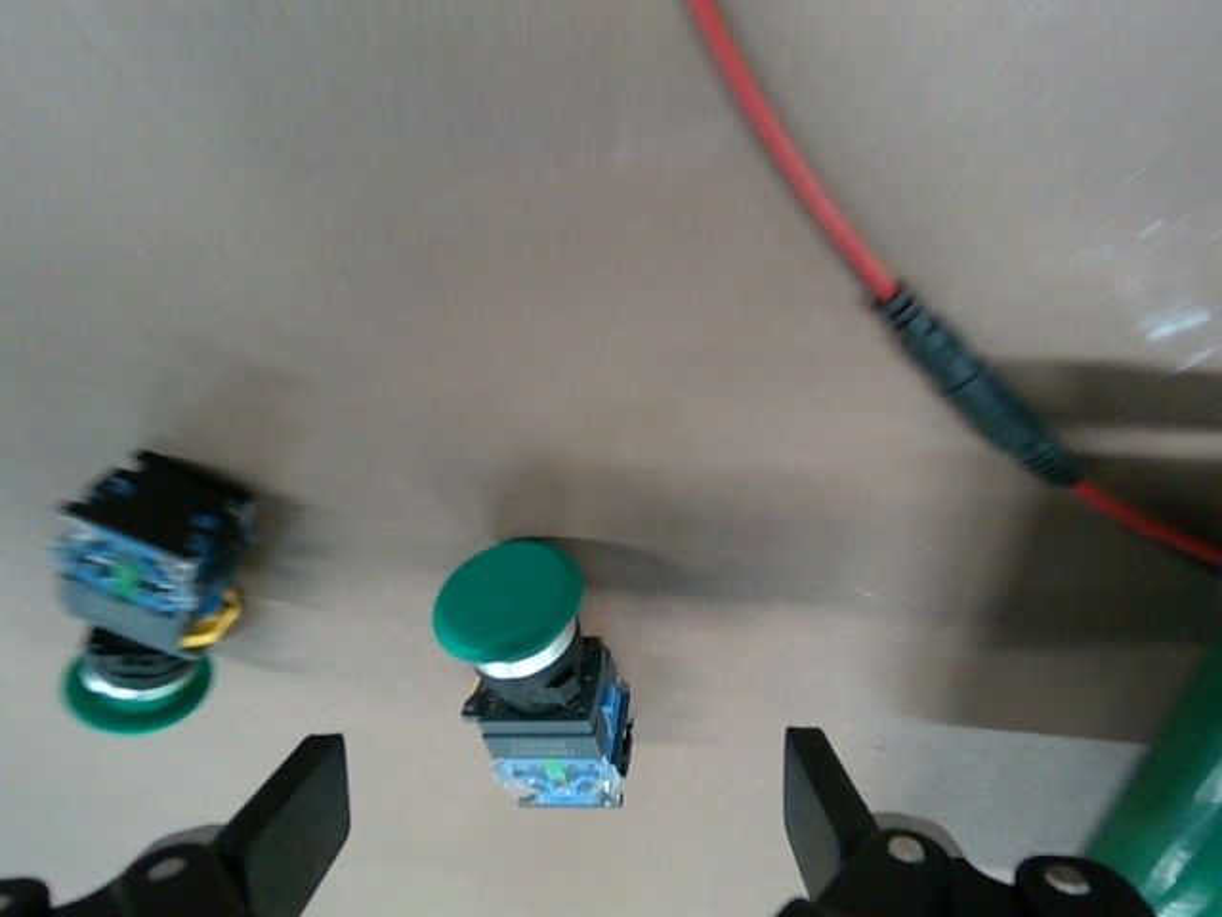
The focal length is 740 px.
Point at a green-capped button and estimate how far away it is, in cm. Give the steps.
Location: (510, 600)
Edges: (437, 638), (577, 568)
Apparent size = √((577 - 437)² + (638 - 568)²) = 157 px
True size ≈ 3.9 cm
Depth = focal length × true size / apparent size = 740 × 3.9 / 157 = 18.4 cm
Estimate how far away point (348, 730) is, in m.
0.26
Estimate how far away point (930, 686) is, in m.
0.20
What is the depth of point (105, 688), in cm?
21.1
